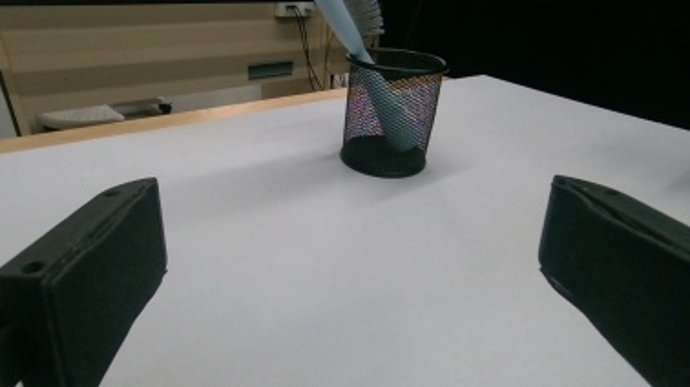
Operator: What gripper opening do I need for the cup at pixel [393, 95] in millimetres?
Robot: Roughly 75 millimetres
Operator: What depth would a depth sensor at the camera report for the cup at pixel [393, 95] in millimetres?
Robot: Roughly 324 millimetres
Operator: Between the brush handle at pixel [395, 123] and the cup at pixel [393, 95], what's the distance in millimetres?
Robot: Roughly 25 millimetres
